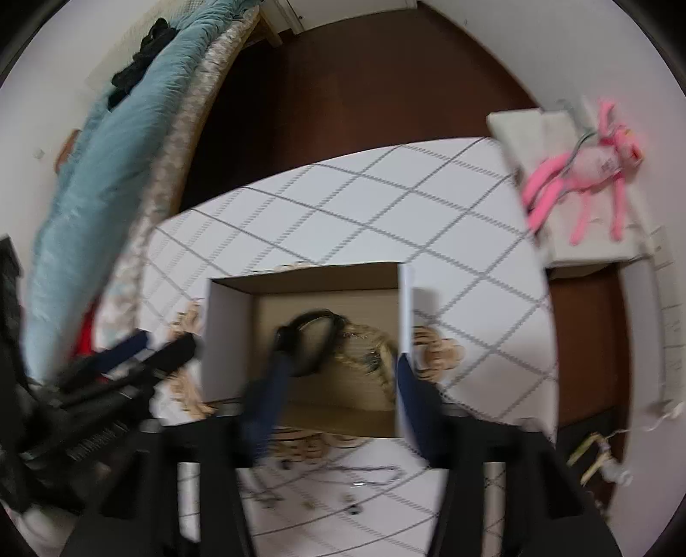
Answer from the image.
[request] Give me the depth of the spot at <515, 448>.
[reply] 5.5 cm.
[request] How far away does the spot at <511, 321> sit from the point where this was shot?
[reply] 20.1 cm.
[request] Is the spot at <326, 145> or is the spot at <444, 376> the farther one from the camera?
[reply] The spot at <326, 145>.
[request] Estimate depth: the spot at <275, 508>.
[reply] 21.3 cm.
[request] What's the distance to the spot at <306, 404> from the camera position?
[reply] 23.5 cm.
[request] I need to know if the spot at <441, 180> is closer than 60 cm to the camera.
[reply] Yes.
